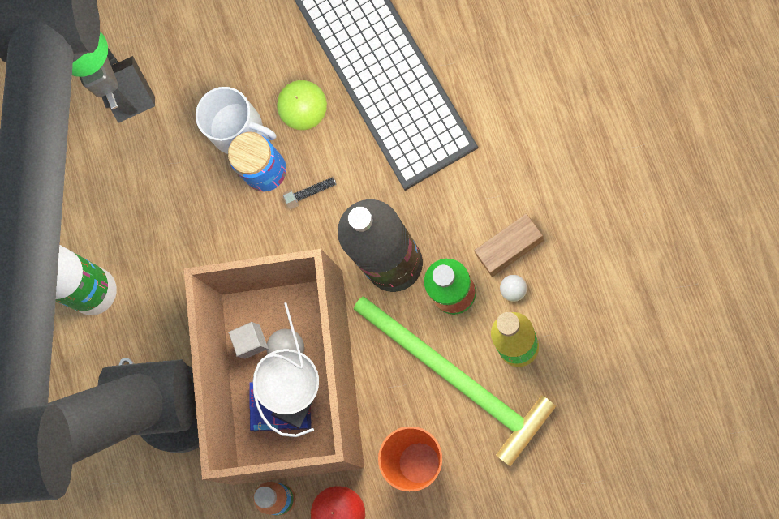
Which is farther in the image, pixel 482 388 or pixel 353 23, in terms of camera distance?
pixel 353 23

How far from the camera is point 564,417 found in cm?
213.1

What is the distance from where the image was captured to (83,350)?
2260 mm

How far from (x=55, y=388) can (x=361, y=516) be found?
0.529m

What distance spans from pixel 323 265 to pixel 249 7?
509 millimetres

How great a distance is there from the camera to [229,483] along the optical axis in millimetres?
2152

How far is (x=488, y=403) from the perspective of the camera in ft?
6.975

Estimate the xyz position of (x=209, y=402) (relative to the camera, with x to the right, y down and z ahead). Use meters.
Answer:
(-0.255, 0.204, 2.077)

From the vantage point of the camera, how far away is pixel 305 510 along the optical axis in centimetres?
216.1

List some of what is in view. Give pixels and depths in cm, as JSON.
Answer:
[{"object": "bottle", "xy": [449, 286], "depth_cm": 206.5}, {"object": "cup", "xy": [410, 459], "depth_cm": 214.8}]

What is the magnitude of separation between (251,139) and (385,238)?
1.062ft

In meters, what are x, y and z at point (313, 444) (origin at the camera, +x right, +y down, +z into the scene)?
(-0.113, 0.276, 2.175)

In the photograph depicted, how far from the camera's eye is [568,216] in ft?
7.179

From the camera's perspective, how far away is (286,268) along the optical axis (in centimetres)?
210.8

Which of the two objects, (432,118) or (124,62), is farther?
(432,118)

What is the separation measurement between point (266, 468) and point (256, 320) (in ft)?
0.959

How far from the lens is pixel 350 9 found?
2.286m
